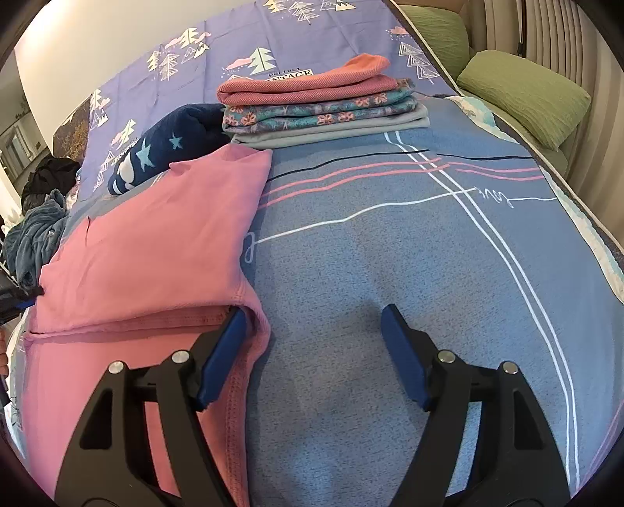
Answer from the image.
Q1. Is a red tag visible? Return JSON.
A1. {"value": false}

